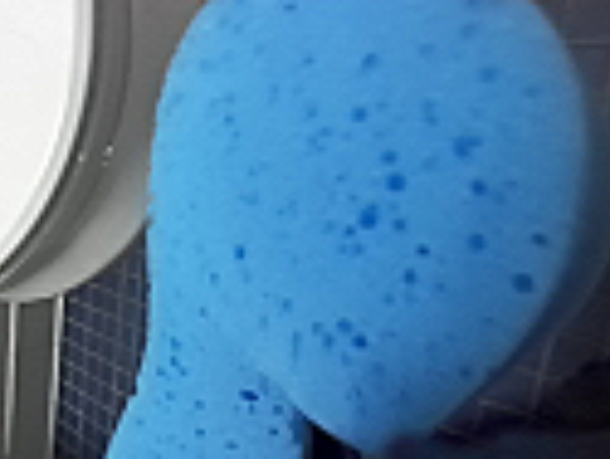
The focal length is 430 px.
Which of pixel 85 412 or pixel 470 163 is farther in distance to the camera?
pixel 85 412

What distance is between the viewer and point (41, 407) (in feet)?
3.199

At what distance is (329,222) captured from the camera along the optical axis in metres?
0.082

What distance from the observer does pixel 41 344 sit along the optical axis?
0.952m

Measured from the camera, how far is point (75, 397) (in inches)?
38.72

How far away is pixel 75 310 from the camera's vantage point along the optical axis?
96.2 cm

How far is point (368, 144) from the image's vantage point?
7.8 centimetres

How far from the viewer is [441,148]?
0.244 ft

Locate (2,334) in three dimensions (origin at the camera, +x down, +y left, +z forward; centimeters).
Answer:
(22.8, 65.7, 87.1)

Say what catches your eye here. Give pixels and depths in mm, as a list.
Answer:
- sponge (363, 212): 80 mm

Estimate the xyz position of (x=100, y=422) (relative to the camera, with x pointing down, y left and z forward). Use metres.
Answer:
(0.444, 0.471, 0.938)

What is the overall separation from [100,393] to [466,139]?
3.493 feet

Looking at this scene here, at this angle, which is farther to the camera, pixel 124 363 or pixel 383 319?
pixel 124 363

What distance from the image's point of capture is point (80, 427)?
97.7cm

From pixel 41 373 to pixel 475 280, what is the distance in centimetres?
115.3

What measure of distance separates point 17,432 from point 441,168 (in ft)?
3.940
